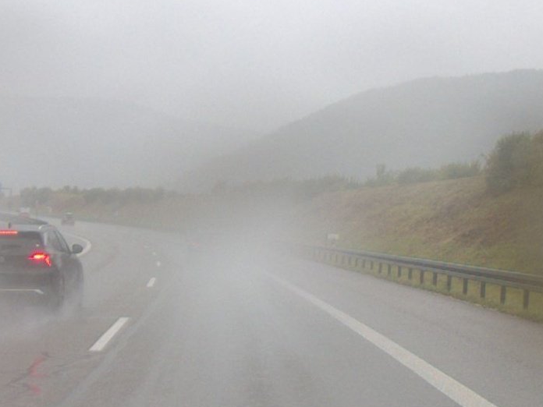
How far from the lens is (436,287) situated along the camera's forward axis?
33995 millimetres

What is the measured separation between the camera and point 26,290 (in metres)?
19.9

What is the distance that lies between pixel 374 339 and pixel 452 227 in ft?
137

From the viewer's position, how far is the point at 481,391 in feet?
39.9

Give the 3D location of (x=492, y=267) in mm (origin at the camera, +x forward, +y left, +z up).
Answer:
(43188, -7601, -2122)

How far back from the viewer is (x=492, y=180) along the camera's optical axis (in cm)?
6367

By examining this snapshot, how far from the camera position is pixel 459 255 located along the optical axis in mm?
50447

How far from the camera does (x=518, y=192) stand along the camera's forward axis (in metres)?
57.6

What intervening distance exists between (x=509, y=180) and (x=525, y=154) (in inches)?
66.3

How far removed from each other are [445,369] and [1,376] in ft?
15.8

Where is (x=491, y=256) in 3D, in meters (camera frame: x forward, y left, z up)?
(45.96, -8.03, -1.83)

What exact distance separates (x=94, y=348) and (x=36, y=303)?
3.97 metres

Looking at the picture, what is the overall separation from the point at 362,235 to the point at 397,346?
4503cm

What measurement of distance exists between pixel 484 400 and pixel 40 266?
34.3 ft

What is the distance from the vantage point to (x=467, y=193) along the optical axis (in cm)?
6883

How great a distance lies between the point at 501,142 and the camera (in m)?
62.0

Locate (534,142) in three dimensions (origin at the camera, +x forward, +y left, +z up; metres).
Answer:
(59.64, -12.48, 2.77)

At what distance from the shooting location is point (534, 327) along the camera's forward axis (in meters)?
20.4
